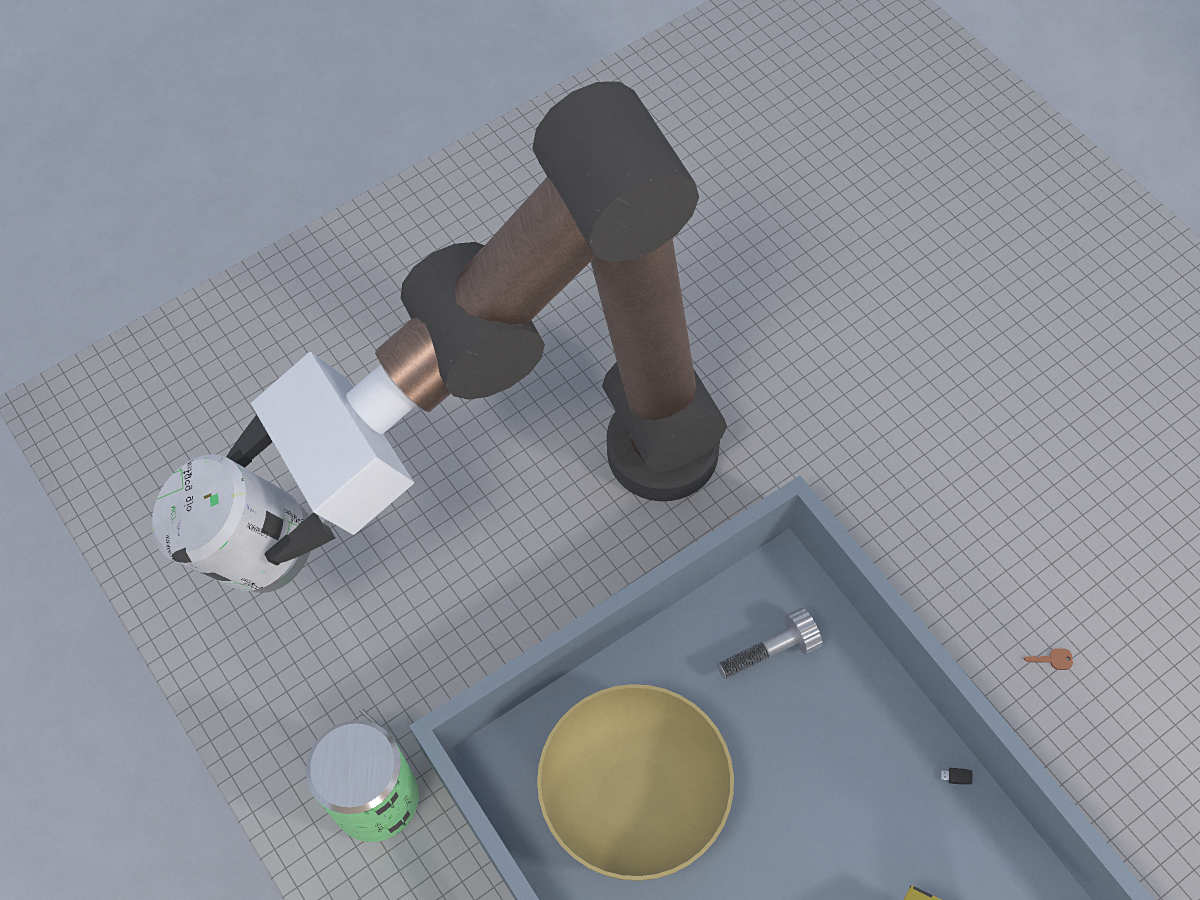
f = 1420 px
**Question:** distance between the bowl at (635, 782) and the surface at (446, 44)? Answer in a sentence.
**Answer:** That's roughly 165 cm.

**Question:** Range to the key at (1055, 659)? Answer in a sentence.
**Answer:** I'd say 124 cm.

**Question:** Check the photo: how much farther is the surface at (718, 230) than the bowl at (635, 782)? Tell me briefly.
**Answer:** Something like 27 cm.

**Question:** Now find how far the can at (362, 780) is from the key at (1055, 659). Tell me briefly.
**Answer:** Just about 60 cm.

**Question:** Along the viewing direction, how far away is the can at (362, 780)? Answer in a sentence.
**Answer:** I'd estimate 110 cm.

**Question:** Tell me the distance from the camera to the bolt at (773, 645). Answer in a sentence.
**Answer:** It's 122 cm away.

**Question:** What is the depth value of the surface at (514, 332)? Answer in a sentence.
**Answer:** I'd say 102 cm.

**Question:** I'd like the distance from the camera to the surface at (547, 102). Tell me briefly.
**Answer:** Close to 155 cm.

